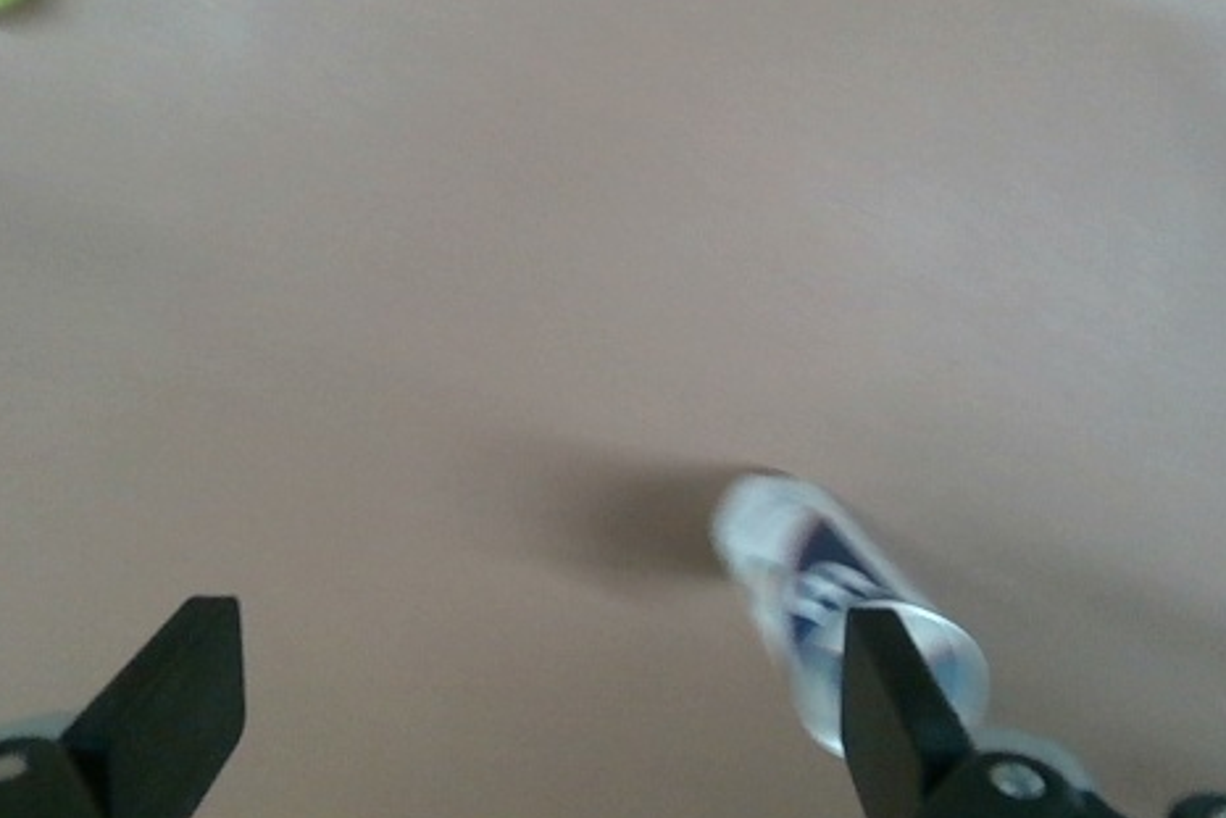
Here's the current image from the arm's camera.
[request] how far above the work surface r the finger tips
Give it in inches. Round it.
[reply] Approximately 18 in.
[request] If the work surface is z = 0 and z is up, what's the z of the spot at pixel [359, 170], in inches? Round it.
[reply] Approximately 0 in.
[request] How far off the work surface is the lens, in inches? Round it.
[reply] Approximately 24 in.
